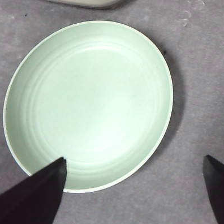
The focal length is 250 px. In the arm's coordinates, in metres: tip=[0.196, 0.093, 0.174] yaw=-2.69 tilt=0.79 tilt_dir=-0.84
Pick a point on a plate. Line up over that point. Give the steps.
Plate: at (91, 104)
Where the gripper would land: (173, 187)
Offset right in the picture ≈ -0.093 m
Offset up in the picture ≈ 0.094 m
Picture right, in the arm's axes = (cos(yaw), sin(yaw)) = (cos(-2.69), sin(-2.69)) = (-0.900, -0.436)
Picture up, in the arm's axes = (-sin(yaw), cos(yaw)) = (0.436, -0.900)
Move = offset right × picture right + offset up × picture up = -0.093 × (-0.900, -0.436) + 0.094 × (0.436, -0.900) = (0.125, -0.044) m
Goal = tip + move = (0.196, 0.093) + (0.125, -0.044) = (0.321, 0.049) m
Length of the move = √(0.125² + (-0.044)²) = 0.133 m
Lined up before moving (within 0.02 m)? 0.133 ≥ 0.02, so no
